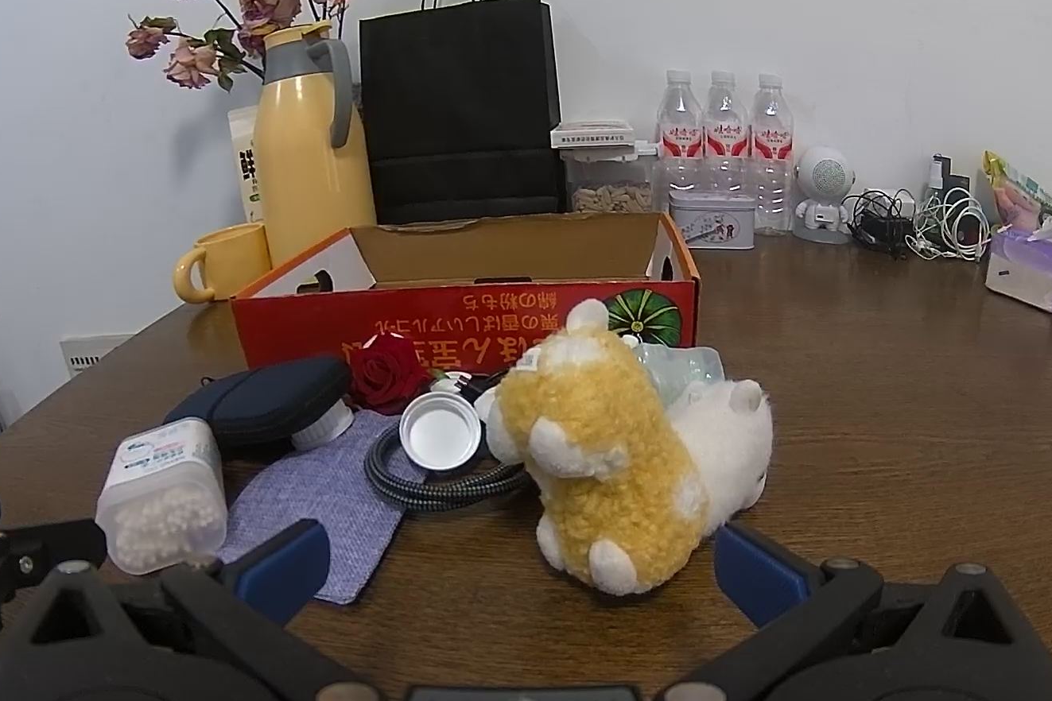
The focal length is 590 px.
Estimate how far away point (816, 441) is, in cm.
31.2
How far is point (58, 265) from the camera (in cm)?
105.4
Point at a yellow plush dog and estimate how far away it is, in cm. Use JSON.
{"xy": [578, 409], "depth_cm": 18.9}
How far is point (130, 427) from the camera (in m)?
0.389
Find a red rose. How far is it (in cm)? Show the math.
Location: (388, 373)
Endpoints: (354, 395), (417, 354)
Span in the image = sqrt((417 - 354)^2 + (395 - 354)^2) = 75 px
Physical span ≈ 4.7 cm
Distance = focal length * physical span / span in the image = 590 * 4.7 / 75 = 37.0 cm
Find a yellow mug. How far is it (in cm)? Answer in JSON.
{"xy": [234, 255], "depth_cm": 64.9}
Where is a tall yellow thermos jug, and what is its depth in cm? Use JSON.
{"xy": [308, 133], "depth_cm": 59.7}
